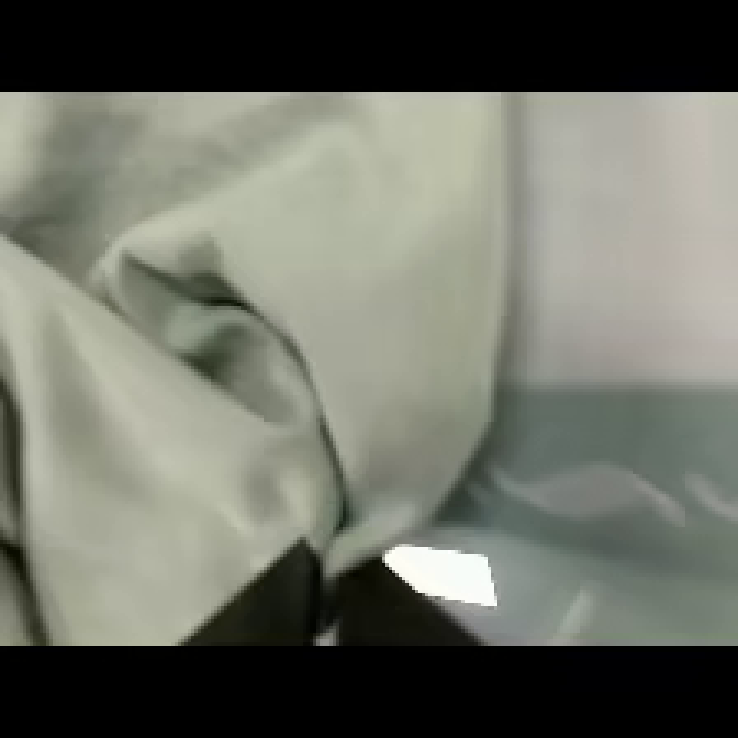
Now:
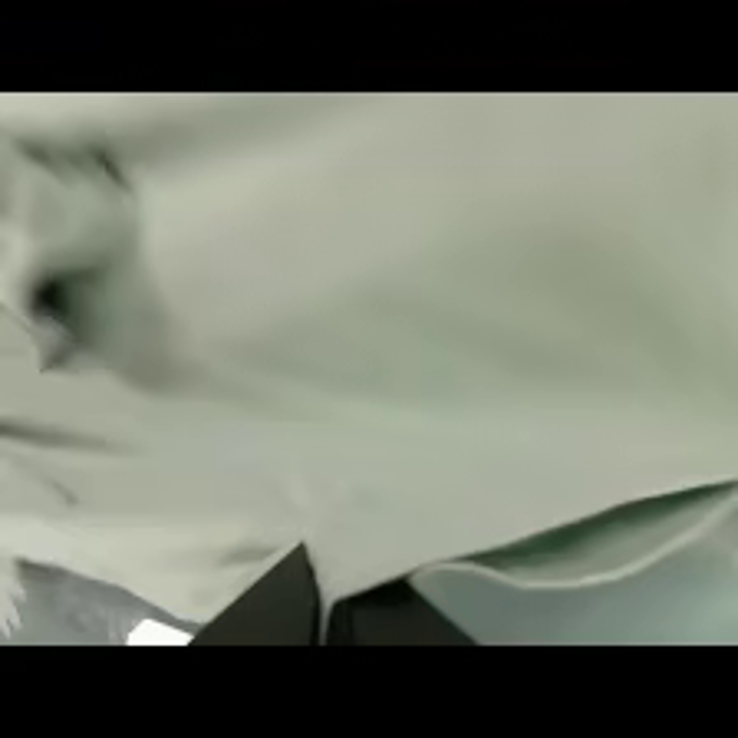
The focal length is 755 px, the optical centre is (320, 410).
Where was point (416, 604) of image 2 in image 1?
on the gripper
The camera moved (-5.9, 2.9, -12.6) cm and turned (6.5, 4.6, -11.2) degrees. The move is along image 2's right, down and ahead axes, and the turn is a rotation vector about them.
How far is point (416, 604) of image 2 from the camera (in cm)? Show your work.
Match in image 1: it moves with the camera, so can't triangulate
Estimated depth ≈ 14.7 cm
